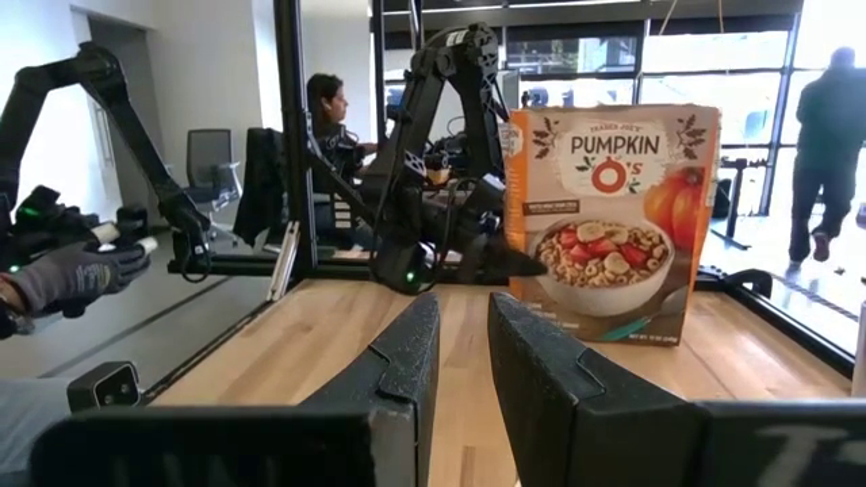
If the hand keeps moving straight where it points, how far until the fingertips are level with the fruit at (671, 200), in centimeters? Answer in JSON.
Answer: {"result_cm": 37}
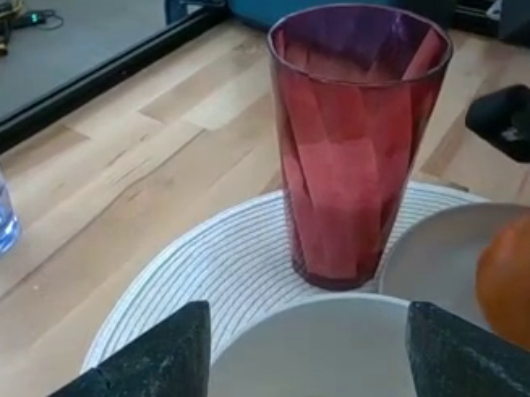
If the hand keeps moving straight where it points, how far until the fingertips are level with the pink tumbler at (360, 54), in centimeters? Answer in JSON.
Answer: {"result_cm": 22}
